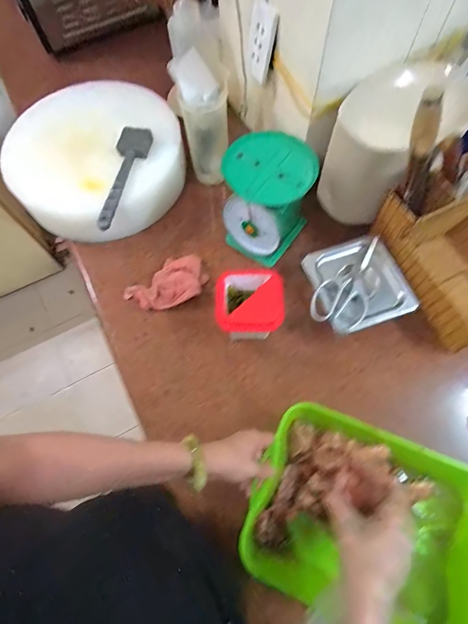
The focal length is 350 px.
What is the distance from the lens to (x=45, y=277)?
63.05 inches

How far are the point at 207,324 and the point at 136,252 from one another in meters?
0.241

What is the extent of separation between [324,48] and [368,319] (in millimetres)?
440

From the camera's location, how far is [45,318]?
159.0cm

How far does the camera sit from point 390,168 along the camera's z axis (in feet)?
1.968

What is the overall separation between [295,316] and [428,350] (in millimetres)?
259

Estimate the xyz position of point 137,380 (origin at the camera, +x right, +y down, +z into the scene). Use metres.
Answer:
(-0.183, 0.130, 0.659)

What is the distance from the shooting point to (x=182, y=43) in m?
0.754

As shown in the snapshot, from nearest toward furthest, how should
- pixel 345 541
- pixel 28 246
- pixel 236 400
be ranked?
pixel 345 541 → pixel 236 400 → pixel 28 246

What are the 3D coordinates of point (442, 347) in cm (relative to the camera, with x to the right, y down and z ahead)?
(39.7, 6.7, 66.0)

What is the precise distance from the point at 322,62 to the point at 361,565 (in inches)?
27.79

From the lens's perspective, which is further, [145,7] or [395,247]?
[145,7]

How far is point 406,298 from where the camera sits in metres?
0.635

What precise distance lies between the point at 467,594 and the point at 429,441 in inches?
8.87

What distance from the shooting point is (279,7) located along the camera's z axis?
58.5 centimetres

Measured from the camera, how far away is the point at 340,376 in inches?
25.47

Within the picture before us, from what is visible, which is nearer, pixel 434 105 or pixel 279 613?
pixel 434 105

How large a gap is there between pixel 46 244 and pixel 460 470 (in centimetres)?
161.4

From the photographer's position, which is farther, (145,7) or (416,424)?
(145,7)

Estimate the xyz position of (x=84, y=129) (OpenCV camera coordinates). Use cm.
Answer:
(-33.0, -40.4, 76.6)

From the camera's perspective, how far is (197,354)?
0.678 metres

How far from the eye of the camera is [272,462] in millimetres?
530

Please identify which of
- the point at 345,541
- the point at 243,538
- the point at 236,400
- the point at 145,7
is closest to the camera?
the point at 345,541
